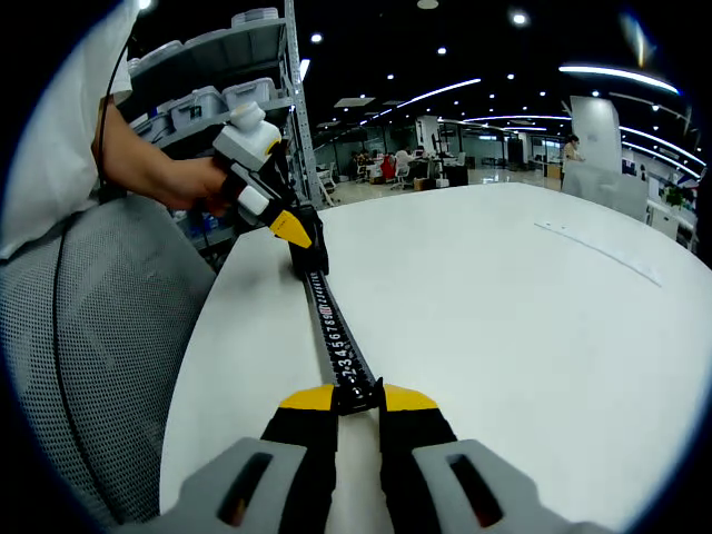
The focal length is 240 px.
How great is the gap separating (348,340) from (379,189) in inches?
205.38

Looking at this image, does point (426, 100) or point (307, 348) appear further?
point (426, 100)

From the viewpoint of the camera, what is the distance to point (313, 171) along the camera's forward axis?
3.305 feet

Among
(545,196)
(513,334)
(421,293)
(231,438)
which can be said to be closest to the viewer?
(231,438)

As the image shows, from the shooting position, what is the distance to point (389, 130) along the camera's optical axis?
5.609m

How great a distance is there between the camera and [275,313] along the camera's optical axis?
0.234m

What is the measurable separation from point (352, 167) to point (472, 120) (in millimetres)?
3837

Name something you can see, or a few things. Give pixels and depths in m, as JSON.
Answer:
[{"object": "blade", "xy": [337, 339], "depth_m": 0.166}, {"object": "case", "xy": [312, 254], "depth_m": 0.275}]

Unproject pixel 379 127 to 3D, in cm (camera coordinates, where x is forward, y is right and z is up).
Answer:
(558.2, 54.2, 411.8)

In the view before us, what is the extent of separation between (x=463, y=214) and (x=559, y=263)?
0.834ft

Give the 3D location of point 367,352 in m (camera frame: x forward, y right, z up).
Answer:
(0.172, 0.006, -0.057)

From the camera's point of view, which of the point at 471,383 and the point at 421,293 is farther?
the point at 421,293

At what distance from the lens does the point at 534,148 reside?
474.3 centimetres

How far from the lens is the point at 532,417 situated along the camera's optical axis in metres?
0.093

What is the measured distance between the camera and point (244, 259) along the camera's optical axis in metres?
0.399

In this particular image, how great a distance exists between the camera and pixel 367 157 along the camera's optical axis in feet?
18.578

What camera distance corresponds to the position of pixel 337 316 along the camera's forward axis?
0.634 ft

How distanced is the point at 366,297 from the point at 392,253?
110 millimetres
